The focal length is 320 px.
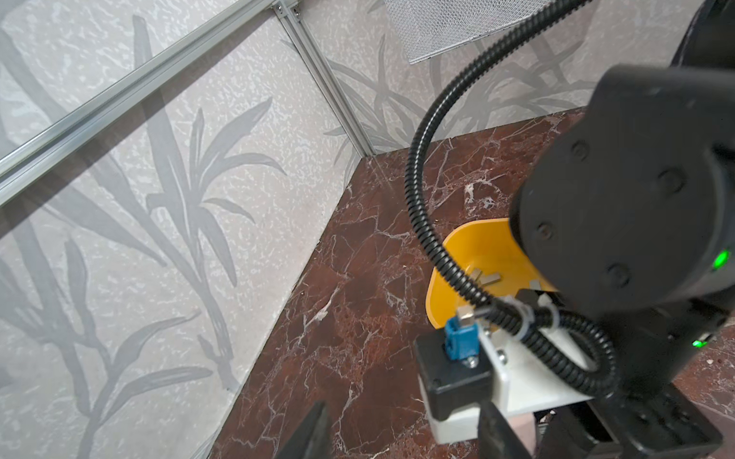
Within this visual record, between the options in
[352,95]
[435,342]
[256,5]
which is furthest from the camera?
[352,95]

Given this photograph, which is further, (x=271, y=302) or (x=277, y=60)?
(x=277, y=60)

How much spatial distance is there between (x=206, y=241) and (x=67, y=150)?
0.205 metres

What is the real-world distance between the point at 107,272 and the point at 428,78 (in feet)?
2.143

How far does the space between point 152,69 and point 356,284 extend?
0.422 m

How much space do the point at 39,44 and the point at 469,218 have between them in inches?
23.88

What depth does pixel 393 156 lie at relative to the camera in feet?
2.652

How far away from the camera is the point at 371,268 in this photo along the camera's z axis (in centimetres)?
58.8

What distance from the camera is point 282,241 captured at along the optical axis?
27.34 inches

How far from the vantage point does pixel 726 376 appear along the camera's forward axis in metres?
0.256

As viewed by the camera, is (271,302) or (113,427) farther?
(271,302)

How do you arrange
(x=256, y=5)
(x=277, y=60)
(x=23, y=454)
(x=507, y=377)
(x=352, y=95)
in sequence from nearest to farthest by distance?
(x=507, y=377) → (x=23, y=454) → (x=256, y=5) → (x=277, y=60) → (x=352, y=95)

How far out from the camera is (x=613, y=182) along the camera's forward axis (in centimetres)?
9.1

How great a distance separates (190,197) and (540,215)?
57.0 cm

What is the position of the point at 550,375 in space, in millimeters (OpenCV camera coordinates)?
(86, 64, 142)

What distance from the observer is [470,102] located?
2.332ft

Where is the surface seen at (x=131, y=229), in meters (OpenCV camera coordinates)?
(-0.328, 0.000, 0.498)

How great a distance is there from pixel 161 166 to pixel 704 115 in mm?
610

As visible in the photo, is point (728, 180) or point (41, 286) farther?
point (41, 286)

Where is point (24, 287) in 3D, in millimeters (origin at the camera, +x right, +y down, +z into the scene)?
(-386, 62, 414)

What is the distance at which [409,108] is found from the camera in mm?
785

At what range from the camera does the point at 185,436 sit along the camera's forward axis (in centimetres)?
52.4

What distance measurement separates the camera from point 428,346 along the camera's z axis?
163 millimetres
